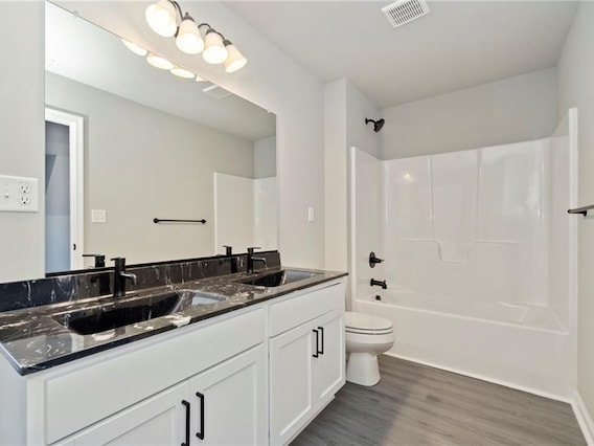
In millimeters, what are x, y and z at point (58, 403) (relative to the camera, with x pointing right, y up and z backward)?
(-547, -413, -687)

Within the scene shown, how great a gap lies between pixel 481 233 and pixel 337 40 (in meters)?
2.17

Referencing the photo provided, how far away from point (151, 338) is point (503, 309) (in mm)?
2989

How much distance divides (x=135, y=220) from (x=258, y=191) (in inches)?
34.9

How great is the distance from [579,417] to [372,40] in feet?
8.82

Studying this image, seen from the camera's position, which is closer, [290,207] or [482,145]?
[290,207]

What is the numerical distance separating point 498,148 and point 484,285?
49.9 inches

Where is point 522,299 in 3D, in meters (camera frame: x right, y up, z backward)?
(1.97, -0.67, -2.80)

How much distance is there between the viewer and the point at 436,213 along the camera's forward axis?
3224mm

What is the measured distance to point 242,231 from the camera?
2033mm

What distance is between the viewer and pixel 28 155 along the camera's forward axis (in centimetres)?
105

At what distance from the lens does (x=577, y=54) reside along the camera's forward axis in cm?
201

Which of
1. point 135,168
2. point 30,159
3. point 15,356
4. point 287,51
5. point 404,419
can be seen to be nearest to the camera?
point 15,356

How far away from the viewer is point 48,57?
1.12 meters

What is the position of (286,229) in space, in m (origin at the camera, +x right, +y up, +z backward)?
(-0.09, -0.05, -2.32)

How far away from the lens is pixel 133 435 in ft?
2.74

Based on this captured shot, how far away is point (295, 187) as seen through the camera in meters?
2.43

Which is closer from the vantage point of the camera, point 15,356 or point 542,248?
point 15,356

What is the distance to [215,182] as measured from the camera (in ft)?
6.15

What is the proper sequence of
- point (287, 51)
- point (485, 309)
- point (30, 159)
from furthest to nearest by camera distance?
1. point (485, 309)
2. point (287, 51)
3. point (30, 159)

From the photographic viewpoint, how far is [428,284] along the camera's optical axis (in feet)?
10.6

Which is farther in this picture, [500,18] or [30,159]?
[500,18]

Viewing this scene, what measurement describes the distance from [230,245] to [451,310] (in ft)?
7.29
